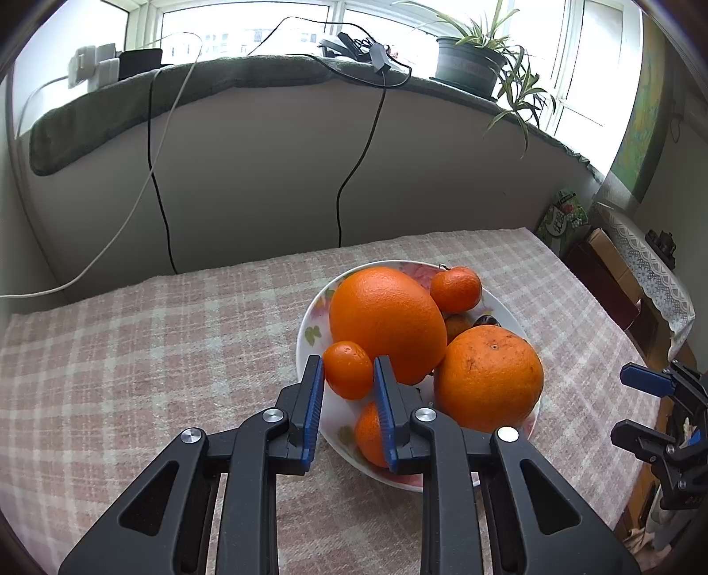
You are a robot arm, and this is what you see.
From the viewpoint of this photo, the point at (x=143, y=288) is 20.2 centimeters away.
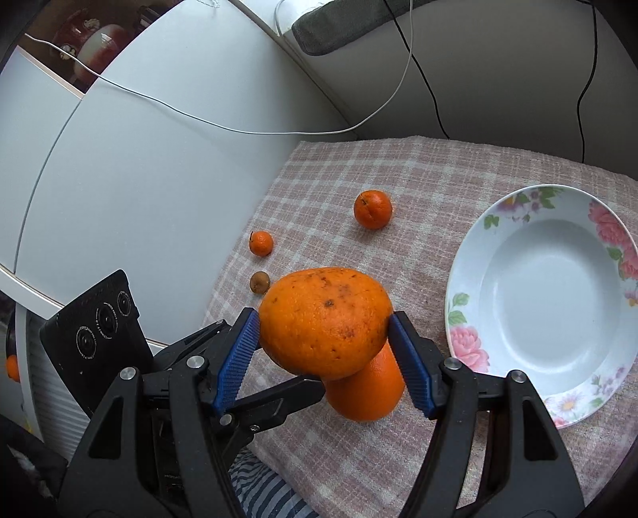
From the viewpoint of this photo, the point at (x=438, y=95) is 29.1 centimeters away.
